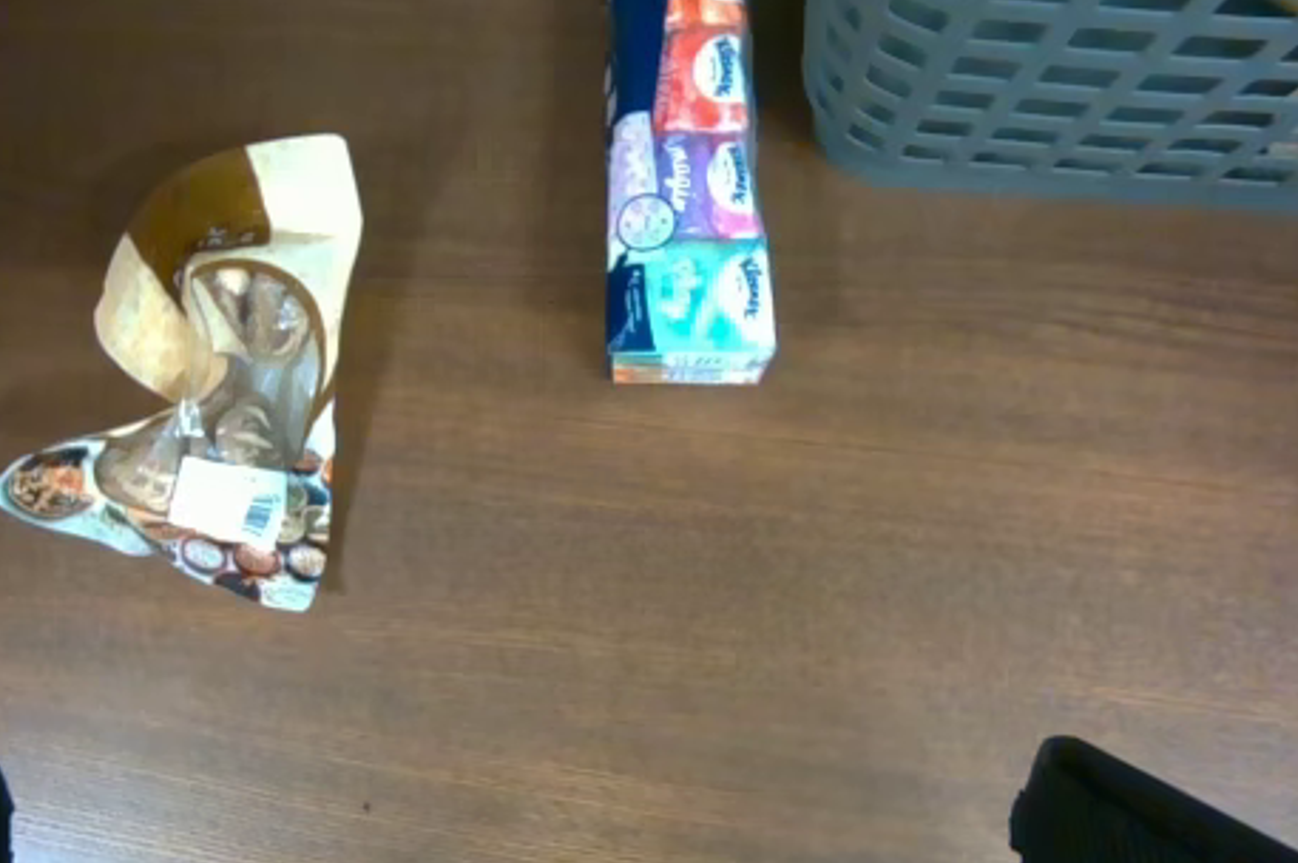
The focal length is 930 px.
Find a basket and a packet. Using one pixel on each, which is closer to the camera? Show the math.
Basket: at (1100, 78), depth ≈ 34.9 cm
Packet: at (197, 486), depth ≈ 40.5 cm
Comparison: 34.9 < 40.5
Answer: basket
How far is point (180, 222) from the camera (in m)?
0.416
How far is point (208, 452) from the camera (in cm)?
40.5
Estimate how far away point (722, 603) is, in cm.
42.7
